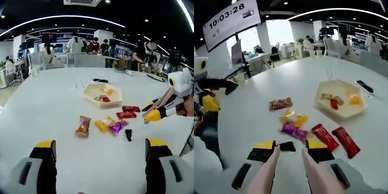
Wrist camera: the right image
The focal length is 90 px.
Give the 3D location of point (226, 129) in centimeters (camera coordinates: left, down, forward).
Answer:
(25.1, 12.4, 24.4)

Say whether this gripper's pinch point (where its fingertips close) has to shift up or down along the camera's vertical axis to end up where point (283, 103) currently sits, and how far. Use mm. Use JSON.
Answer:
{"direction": "up", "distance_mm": 38}

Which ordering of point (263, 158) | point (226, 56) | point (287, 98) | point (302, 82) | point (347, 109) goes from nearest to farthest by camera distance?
point (263, 158), point (347, 109), point (287, 98), point (302, 82), point (226, 56)

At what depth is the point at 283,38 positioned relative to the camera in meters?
4.481

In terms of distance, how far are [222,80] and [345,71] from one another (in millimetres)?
701

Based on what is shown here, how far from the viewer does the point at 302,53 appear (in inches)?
139.99

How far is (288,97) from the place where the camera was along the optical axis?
1.051ft

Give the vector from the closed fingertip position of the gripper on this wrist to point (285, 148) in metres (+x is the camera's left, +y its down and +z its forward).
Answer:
(0.026, 0.064, 0.055)

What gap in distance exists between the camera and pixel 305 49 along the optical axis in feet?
10.576

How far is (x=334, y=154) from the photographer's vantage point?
150 mm

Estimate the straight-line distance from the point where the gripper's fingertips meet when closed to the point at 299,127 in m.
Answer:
0.109

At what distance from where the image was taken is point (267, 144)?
0.280 ft

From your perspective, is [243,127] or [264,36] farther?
[264,36]

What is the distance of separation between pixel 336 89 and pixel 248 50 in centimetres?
485.0

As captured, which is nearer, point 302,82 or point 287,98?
point 287,98

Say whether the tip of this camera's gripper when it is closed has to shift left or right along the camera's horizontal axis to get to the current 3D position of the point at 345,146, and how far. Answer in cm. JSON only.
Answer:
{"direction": "right", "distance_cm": 12.5}

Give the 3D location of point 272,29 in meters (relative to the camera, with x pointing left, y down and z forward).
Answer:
(1.111, -4.029, 3.842)

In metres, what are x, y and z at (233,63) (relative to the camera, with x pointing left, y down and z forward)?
(0.655, -0.390, 0.753)

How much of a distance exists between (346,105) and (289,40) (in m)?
5.818

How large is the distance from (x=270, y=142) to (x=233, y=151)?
205 mm

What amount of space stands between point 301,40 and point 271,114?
4270 millimetres

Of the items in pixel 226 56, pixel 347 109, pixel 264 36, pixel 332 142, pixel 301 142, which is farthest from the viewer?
pixel 264 36

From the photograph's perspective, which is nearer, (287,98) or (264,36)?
(287,98)

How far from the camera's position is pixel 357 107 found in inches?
9.39

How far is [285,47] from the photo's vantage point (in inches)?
159.55

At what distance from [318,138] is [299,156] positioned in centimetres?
7.0

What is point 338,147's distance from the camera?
0.528 ft
